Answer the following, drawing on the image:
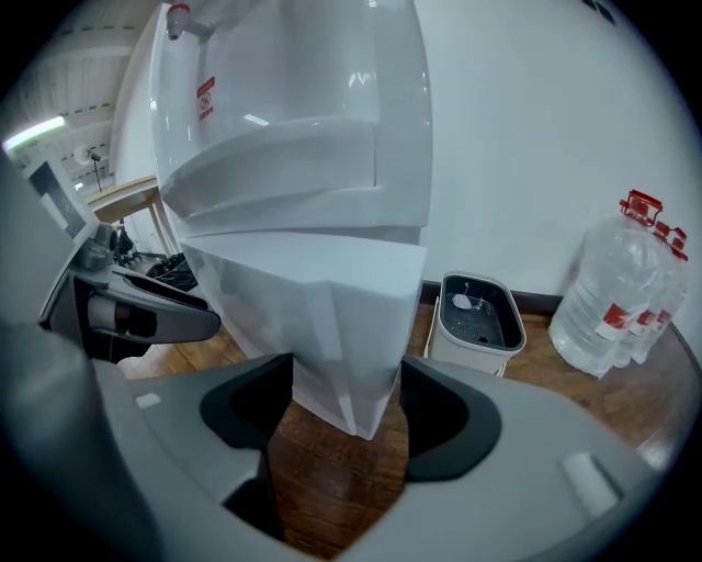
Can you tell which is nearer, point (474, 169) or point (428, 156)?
point (428, 156)

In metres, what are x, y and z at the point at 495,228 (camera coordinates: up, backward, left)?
(0.135, -0.368, -0.411)

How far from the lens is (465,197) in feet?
1.188

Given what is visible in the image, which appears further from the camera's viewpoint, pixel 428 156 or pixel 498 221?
pixel 498 221

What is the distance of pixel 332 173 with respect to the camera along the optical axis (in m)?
0.076

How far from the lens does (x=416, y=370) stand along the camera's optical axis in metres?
0.066

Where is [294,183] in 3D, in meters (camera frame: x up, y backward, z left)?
(0.050, -0.080, 0.030)

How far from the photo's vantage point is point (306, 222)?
0.097 metres

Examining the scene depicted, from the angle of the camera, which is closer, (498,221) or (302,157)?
(302,157)

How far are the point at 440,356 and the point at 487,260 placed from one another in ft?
1.160

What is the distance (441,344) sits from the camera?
0.260 metres

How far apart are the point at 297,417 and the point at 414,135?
458mm

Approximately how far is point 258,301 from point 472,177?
51.8 cm

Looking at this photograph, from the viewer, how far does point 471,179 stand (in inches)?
13.14

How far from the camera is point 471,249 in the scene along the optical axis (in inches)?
16.69

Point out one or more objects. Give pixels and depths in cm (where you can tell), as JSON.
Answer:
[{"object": "small white container", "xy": [475, 312], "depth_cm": 33.4}, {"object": "white cabinet", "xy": [352, 384]}]

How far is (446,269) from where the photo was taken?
0.479 metres

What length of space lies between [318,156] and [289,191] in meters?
0.026
